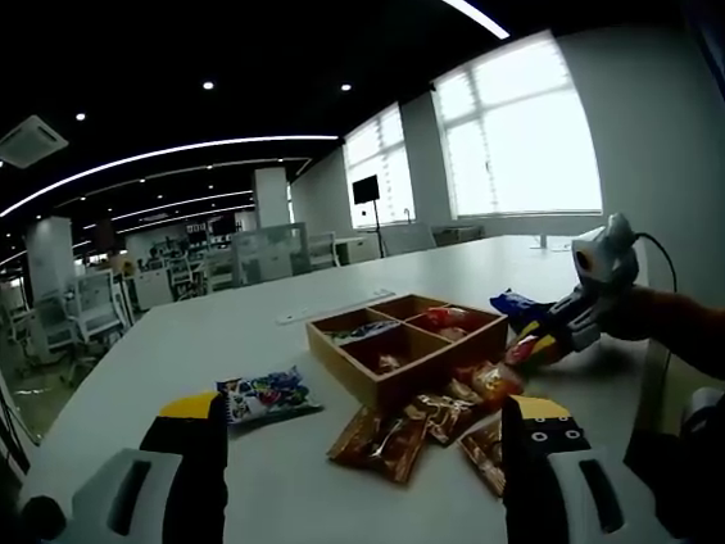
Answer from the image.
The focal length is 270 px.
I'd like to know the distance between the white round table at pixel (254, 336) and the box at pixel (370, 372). It comes to 33.1 cm.
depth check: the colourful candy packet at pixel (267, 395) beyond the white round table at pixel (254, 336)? No.
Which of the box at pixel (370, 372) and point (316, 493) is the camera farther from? The farther one is the box at pixel (370, 372).
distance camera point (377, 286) Close to 76.9 cm.
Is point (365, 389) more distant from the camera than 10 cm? Yes.
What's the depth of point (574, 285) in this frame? Maybe 50.2 cm.
